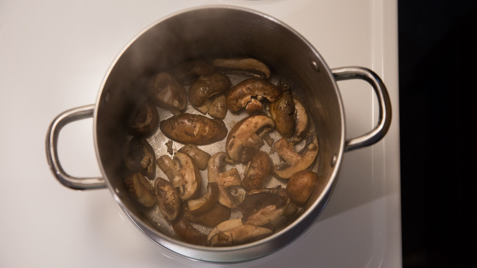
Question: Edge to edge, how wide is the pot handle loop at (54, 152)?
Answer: Around 7 cm.

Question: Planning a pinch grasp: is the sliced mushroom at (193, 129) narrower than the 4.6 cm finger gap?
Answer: Yes.

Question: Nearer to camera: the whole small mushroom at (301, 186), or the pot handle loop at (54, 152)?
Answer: The pot handle loop.

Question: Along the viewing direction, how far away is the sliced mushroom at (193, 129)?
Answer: Around 57 cm.

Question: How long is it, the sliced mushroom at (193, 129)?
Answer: Around 7 cm.

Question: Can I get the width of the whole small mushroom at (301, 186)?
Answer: Around 4 cm.

